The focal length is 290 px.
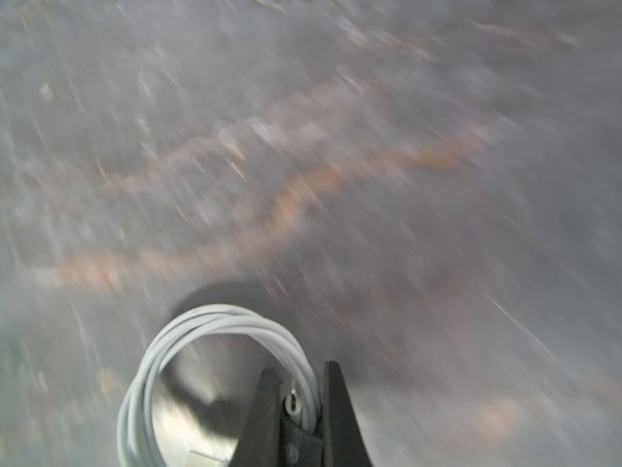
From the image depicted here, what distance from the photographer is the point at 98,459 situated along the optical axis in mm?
106

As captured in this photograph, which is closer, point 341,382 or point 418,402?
point 341,382

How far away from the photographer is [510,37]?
0.385ft

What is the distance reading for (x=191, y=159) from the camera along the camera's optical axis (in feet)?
0.350

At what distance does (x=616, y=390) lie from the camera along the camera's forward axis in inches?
4.93

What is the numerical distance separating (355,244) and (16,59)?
14.5 centimetres

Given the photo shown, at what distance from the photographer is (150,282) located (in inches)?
4.19

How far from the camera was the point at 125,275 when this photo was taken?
0.105 meters

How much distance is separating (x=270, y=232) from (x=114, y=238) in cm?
6.0

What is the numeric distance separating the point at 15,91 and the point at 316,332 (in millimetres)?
143

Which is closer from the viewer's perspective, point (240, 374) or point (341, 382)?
point (341, 382)

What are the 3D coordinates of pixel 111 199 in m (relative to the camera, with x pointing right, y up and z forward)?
(-0.076, 0.012, 0.104)

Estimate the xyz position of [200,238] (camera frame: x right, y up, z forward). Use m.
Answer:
(-0.043, -0.002, 0.108)

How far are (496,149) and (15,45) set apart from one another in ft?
0.621

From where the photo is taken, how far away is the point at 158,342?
0.328ft

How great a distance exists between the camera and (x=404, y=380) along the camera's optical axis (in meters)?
0.117

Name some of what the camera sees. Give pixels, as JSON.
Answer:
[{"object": "coiled white cable", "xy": [151, 378]}]
